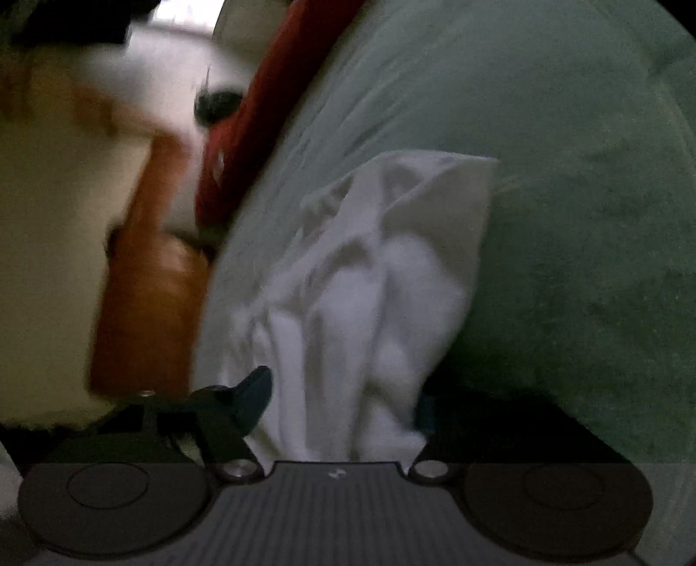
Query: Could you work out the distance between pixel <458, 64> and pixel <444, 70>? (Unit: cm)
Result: roughly 1.2 cm
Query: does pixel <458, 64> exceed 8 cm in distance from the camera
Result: Yes
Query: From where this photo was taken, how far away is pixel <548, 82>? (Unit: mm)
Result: 74 mm or so.
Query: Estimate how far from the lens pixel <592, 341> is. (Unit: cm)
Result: Roughly 6.3 cm.
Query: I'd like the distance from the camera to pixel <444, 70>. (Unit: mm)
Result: Around 131 mm.
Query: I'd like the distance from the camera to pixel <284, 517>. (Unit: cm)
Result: It's 4.3 cm away.
